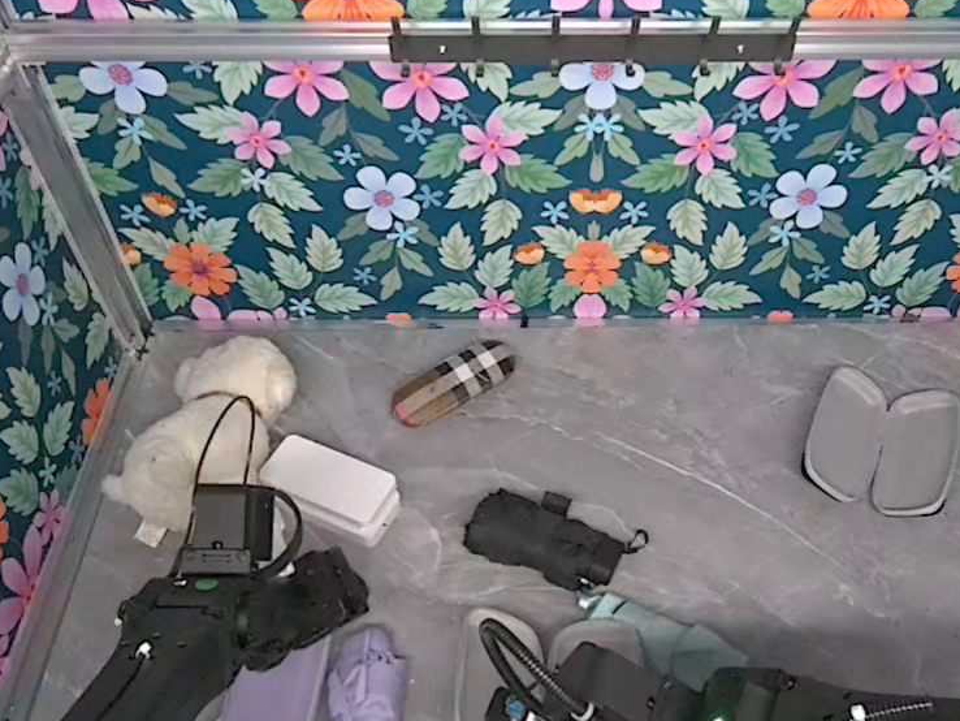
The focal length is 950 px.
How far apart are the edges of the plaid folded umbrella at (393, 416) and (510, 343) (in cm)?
16.6
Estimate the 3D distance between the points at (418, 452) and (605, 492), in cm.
22.1
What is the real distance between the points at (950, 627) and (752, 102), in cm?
58.7
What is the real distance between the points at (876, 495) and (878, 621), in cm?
14.9
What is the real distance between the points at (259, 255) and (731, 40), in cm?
61.7
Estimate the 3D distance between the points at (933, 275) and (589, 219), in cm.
44.9
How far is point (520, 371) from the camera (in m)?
1.18
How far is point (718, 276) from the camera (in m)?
1.22
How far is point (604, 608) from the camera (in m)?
0.94
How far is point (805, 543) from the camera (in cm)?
102.8
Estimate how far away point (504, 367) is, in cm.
115.4
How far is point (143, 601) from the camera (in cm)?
63.3
